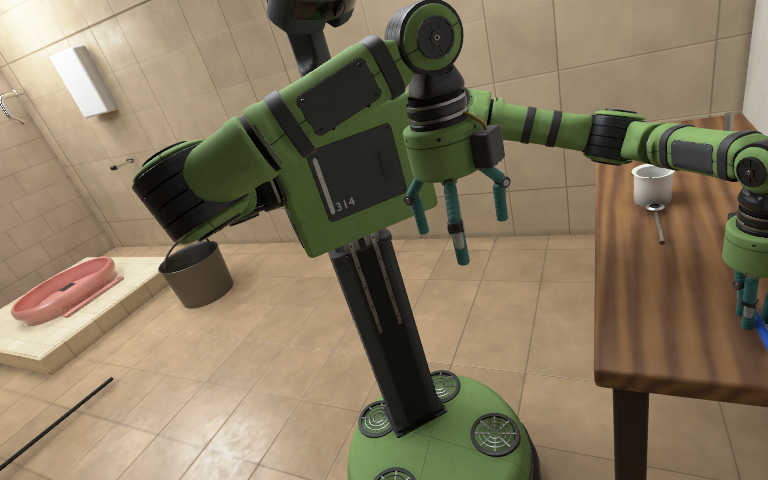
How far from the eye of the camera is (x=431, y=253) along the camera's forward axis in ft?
8.620

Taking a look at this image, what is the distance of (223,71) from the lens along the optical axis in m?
2.735

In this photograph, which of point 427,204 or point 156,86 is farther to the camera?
point 156,86

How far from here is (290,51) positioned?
2.478 metres

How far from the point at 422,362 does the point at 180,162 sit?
970mm

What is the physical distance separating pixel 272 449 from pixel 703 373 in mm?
1523

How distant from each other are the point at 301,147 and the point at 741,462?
151.9cm

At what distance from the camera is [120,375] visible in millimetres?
2368

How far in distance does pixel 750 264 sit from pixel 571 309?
56.47 inches

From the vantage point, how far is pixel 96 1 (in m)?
2.836

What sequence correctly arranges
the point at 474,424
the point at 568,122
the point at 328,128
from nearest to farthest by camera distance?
the point at 328,128 → the point at 568,122 → the point at 474,424

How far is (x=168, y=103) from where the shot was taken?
3.066 meters

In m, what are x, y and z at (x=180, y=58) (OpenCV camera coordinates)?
(-1.350, -1.204, 2.814)

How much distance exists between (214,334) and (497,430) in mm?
1830

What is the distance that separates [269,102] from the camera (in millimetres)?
386

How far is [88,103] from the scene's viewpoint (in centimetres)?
325.1

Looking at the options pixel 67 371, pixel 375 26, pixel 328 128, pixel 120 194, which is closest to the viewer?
pixel 328 128

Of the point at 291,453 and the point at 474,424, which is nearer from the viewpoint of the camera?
the point at 474,424

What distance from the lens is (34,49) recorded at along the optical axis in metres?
3.316

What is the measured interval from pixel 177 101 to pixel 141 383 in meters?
1.920

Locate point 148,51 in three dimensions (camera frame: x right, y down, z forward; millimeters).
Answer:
(-1603, -1283, 2887)

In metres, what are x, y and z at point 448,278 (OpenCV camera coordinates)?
(0.357, 0.213, 2.347)

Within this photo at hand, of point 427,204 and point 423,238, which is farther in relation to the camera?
point 423,238
